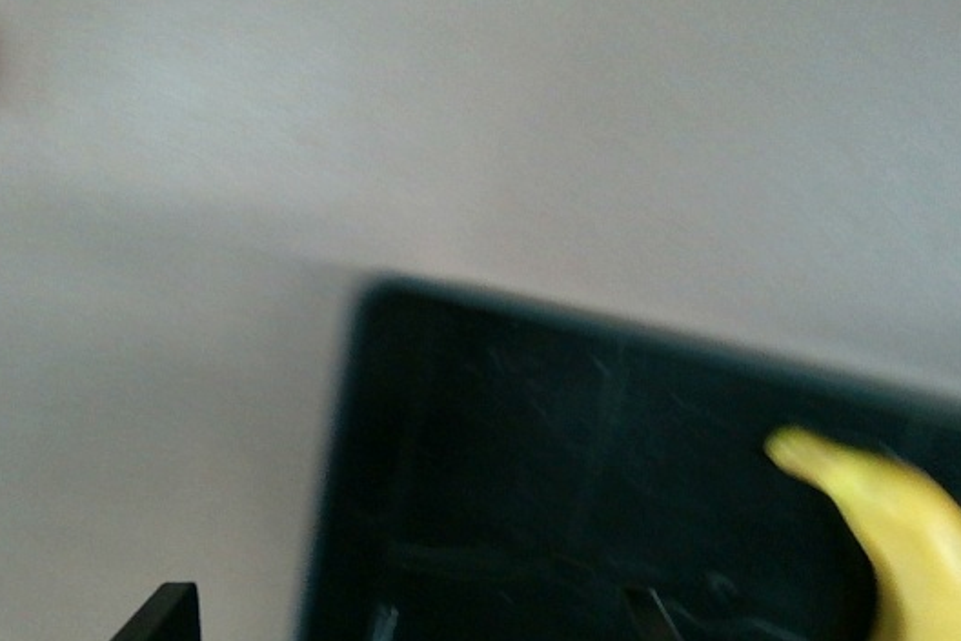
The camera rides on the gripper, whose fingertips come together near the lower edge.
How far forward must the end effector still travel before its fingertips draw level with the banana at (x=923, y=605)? About 9.5 centimeters
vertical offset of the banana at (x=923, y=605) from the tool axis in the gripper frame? 3.9 centimeters down
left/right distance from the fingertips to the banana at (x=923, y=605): 18.7 centimeters right
